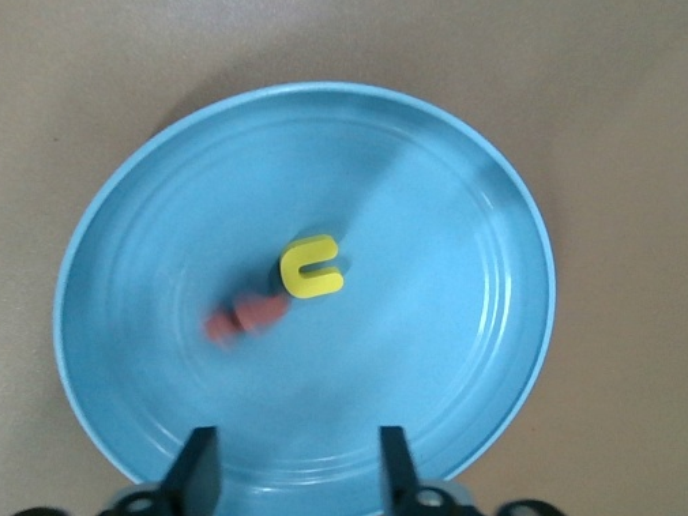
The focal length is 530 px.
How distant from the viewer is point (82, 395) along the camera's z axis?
202 mm

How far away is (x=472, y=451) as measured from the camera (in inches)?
9.67

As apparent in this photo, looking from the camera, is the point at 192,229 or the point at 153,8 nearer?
the point at 153,8

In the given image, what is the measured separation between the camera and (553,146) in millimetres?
221

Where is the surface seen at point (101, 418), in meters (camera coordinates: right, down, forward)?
(-0.097, 0.065, 0.209)

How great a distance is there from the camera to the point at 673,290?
25.9 cm

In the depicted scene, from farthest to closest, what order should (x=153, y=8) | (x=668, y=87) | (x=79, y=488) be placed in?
(x=79, y=488) > (x=668, y=87) > (x=153, y=8)

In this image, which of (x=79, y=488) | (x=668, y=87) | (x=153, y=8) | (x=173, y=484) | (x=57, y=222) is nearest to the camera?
(x=173, y=484)

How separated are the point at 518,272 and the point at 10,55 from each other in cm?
20.6

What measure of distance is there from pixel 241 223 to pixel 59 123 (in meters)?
0.074

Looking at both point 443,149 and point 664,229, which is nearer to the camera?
point 443,149

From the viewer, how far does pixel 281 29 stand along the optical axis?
0.615 feet

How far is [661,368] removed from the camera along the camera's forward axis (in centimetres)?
27.7

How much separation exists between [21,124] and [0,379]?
0.108 meters

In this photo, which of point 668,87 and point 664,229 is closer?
point 668,87

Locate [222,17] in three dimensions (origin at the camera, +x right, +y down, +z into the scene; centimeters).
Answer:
(-4.2, -8.4, 18.3)

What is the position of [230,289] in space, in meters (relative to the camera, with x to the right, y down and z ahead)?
(-0.047, 0.013, 0.217)

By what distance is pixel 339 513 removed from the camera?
24.8 cm

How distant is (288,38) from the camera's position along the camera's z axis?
0.619 feet

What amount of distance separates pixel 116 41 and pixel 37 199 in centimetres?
6.6

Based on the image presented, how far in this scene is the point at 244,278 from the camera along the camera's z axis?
0.709ft

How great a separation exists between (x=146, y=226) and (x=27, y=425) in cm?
11.1

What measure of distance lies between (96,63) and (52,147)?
3.5 cm
